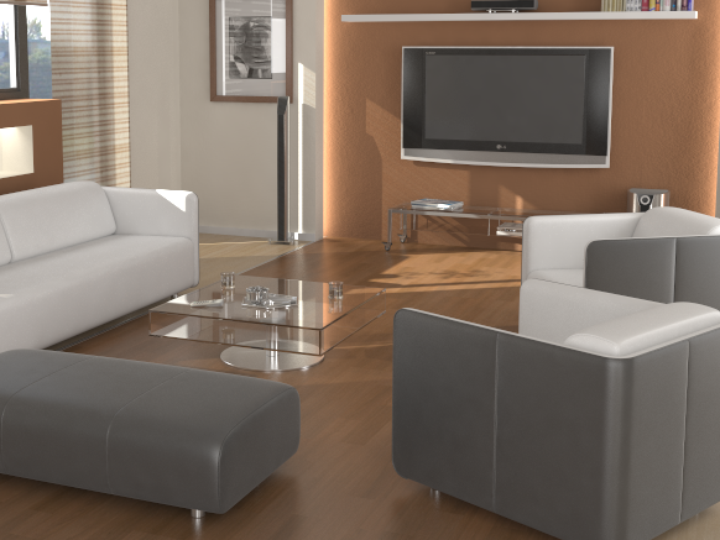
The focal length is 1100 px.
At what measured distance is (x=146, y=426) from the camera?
3.65 m

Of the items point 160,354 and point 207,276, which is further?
point 207,276

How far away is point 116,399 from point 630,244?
8.63 feet

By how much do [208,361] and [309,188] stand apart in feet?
11.4

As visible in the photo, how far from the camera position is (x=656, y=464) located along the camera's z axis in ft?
11.3

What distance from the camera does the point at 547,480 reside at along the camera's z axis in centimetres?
350

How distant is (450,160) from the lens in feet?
27.9

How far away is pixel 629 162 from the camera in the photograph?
8111 millimetres

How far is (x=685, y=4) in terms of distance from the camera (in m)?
7.60

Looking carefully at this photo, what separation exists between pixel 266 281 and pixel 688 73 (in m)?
3.72

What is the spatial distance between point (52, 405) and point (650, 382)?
1981mm

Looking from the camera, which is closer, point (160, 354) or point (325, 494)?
point (325, 494)

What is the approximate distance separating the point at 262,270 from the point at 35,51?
7.31 feet

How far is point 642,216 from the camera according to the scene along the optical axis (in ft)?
19.7

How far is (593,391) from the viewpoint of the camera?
131 inches

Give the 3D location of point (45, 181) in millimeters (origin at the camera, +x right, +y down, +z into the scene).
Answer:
(-2110, -594, 7234)

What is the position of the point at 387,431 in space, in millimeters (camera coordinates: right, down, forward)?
(111, 658, 4553)

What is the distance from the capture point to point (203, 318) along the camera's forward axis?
561cm

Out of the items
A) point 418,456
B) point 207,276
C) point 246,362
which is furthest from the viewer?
point 207,276

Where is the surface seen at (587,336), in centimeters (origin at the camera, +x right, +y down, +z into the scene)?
(69, 20, 340)

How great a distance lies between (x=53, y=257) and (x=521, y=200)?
378cm

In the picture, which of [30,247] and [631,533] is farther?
[30,247]

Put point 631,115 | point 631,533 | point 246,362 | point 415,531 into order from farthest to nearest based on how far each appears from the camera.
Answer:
point 631,115 → point 246,362 → point 415,531 → point 631,533
